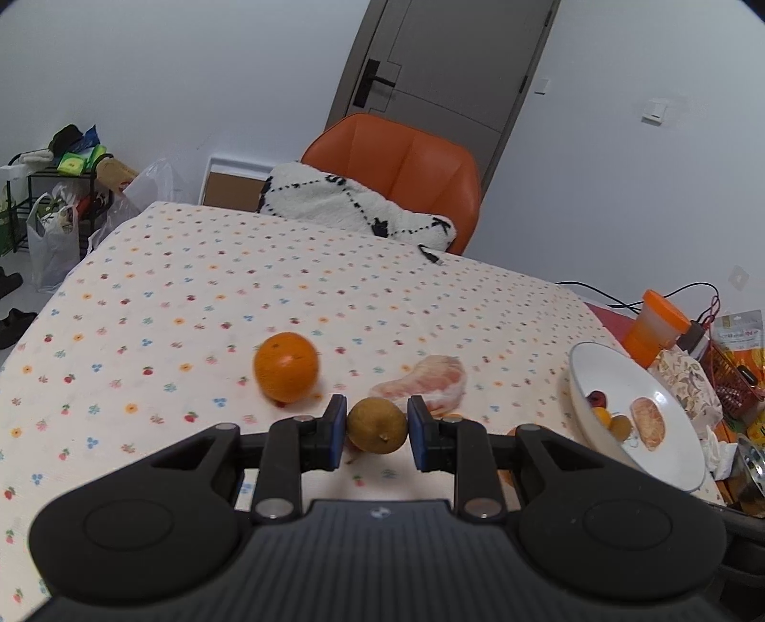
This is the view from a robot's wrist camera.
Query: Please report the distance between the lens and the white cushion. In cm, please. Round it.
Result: About 78 centimeters.
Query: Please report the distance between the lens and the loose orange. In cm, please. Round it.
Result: About 19 centimeters.
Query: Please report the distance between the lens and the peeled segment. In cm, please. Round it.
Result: About 29 centimeters.
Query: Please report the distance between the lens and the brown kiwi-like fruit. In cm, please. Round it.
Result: About 13 centimeters.
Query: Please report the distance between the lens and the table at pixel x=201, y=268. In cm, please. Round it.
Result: About 29 centimeters.
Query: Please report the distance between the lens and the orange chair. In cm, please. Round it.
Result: About 88 centimeters.
